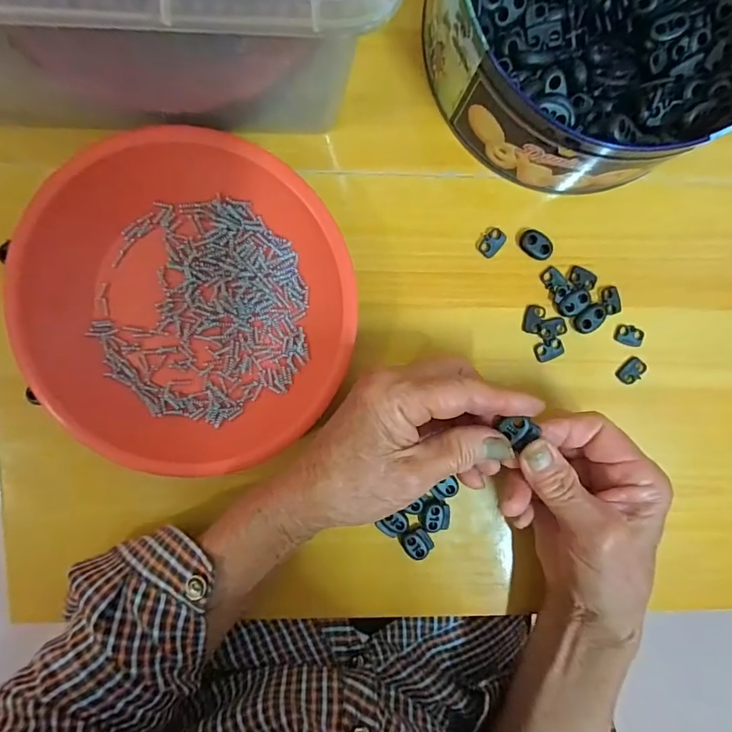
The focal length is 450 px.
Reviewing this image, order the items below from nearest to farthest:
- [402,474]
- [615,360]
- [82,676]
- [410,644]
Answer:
[402,474] → [82,676] → [615,360] → [410,644]

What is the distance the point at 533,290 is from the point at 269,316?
17.1cm

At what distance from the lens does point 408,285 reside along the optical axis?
288 millimetres

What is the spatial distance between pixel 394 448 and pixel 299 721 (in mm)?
169

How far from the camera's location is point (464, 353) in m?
0.294

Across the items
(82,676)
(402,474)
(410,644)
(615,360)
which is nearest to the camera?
(402,474)

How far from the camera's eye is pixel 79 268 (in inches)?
10.58

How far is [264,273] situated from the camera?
0.912ft

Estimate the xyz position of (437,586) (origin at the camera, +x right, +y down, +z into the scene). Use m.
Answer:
(0.052, 0.160, 0.325)

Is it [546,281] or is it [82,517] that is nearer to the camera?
[546,281]

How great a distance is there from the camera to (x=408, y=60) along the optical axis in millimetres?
272

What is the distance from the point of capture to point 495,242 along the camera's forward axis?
0.932 feet

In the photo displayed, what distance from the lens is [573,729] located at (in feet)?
0.927

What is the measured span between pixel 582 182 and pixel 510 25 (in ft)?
0.300

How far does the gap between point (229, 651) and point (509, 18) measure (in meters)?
0.433

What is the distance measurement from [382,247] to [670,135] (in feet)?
0.540

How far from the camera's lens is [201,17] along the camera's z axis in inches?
5.40

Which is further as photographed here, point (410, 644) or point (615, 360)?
point (410, 644)

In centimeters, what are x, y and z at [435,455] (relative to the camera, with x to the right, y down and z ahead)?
(3.5, 4.5, 22.9)

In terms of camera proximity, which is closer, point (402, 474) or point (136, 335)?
point (402, 474)

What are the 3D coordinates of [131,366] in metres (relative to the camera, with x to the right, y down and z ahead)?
(-0.148, 0.001, 0.283)

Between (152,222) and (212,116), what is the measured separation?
7.2cm

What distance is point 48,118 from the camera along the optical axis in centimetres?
25.6
